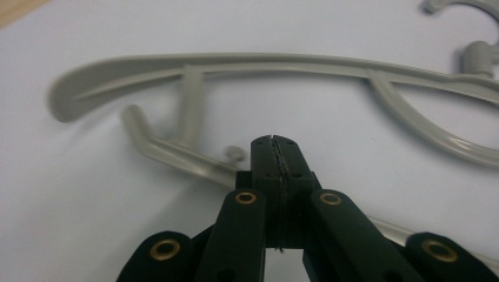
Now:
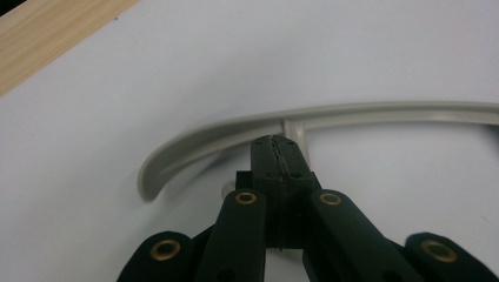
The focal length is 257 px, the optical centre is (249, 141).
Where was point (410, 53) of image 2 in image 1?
[325, 19]
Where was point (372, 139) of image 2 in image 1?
[288, 85]
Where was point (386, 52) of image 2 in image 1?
[306, 18]
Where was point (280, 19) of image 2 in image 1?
out of view
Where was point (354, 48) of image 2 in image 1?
[280, 15]
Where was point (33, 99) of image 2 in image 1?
out of view
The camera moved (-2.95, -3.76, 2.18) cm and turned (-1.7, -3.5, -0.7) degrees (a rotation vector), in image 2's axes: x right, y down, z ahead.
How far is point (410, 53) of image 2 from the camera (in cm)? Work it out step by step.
Match in image 1: (325, 19)
Lens distortion: small
Corrected for the turn = (325, 19) rotated by (1.7, 3.5, 0.7) degrees = (345, 8)
Parallax in x = 345 − 410 = -65 px
Pixels from centre = 345 − 249 = 96 px
Depth = (focal length × move right − pixels from centre × move ahead) / parallax = (257 × (-2.95) − 96 × 2.18) / (-65) = (-758.15 − 209.28) / (-65) = -967.43 / (-65) = 14.9 cm
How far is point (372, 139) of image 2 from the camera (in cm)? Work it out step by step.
Match in image 1: (288, 85)
Lens distortion: small
Corrected for the turn = (288, 85) rotated by (1.7, 3.5, 0.7) degrees = (305, 77)
Parallax in x = 305 − 372 = -67 px
Pixels from centre = 305 − 249 = 56 px
Depth = (focal length × move right − pixels from centre × move ahead) / parallax = (257 × (-2.95) − 56 × 2.18) / (-67) = (-758.15 − 122.08) / (-67) = -880.23 / (-67) = 13.1 cm
